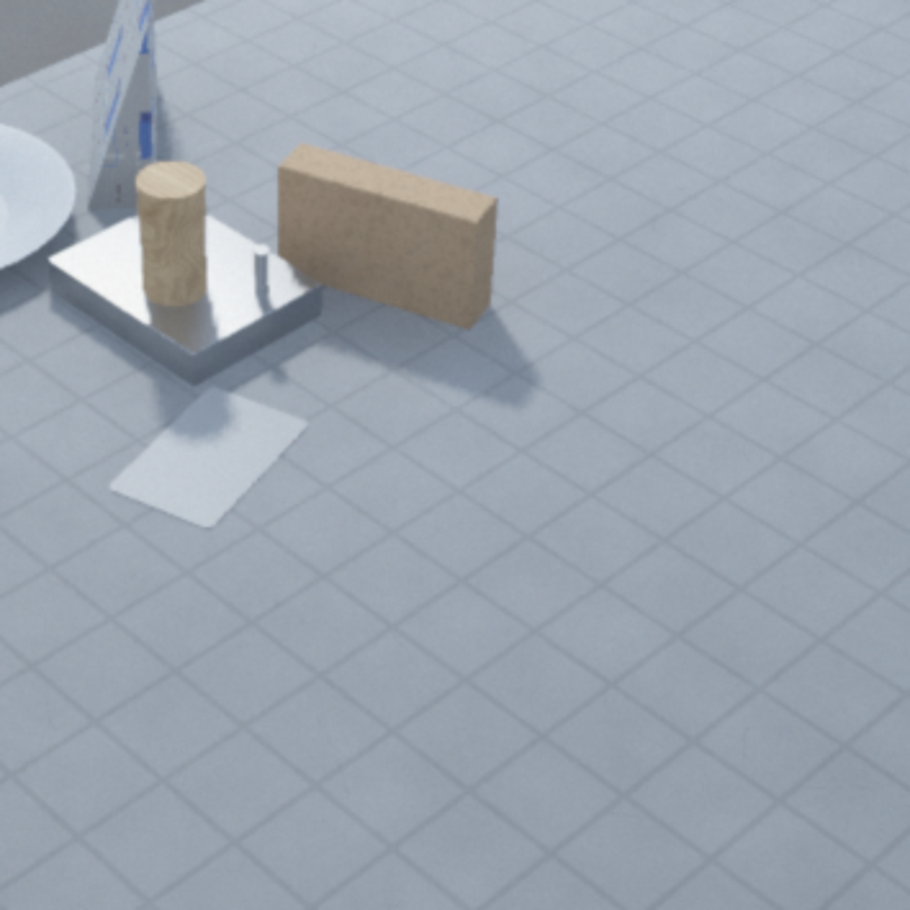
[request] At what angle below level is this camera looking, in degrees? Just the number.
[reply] 39
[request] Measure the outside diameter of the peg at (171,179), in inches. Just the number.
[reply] 1.3
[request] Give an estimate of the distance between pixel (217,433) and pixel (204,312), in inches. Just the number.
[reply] 2.8
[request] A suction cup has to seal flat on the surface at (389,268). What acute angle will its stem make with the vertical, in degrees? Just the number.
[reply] 90
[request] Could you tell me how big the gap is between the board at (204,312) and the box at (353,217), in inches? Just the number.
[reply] 0.4
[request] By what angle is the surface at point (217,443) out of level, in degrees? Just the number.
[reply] 0
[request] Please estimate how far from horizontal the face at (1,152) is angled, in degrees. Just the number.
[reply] 21
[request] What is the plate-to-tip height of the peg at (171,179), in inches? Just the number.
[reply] 2.4
